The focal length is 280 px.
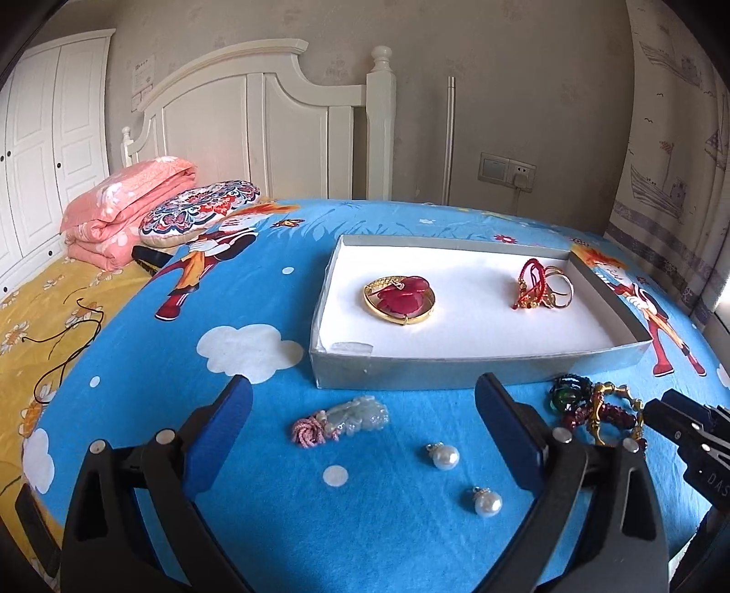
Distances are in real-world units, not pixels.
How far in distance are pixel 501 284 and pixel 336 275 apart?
16.7 centimetres

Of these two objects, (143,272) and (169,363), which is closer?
(169,363)

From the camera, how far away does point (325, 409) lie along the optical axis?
15.7 centimetres

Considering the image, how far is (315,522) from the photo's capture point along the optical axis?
0.10 meters

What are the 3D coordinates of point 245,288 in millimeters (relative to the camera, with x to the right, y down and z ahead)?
(-118, -12, 263)

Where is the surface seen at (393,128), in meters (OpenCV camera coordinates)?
(0.088, -0.513, 0.725)

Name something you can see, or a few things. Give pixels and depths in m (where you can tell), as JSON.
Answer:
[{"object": "pink knot", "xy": [308, 431], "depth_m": 0.134}, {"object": "gold bangle", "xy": [401, 299]}, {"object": "patterned pillow", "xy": [200, 212], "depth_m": 0.569}, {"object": "folded pink quilt", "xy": [124, 214]}, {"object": "white headboard", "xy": [273, 137], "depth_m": 0.806}, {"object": "black cord", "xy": [80, 350]}]

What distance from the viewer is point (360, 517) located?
0.10m

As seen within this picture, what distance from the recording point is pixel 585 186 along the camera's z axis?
2.032ft

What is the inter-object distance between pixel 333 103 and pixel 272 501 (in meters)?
0.91

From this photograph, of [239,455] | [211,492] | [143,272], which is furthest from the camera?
[143,272]

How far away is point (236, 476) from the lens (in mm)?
117

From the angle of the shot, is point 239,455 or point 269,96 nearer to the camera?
point 239,455

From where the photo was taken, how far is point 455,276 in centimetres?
27.3

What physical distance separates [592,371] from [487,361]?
11.2 cm

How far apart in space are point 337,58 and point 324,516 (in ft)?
3.37

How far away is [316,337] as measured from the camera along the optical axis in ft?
0.52

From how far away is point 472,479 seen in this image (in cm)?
11.8
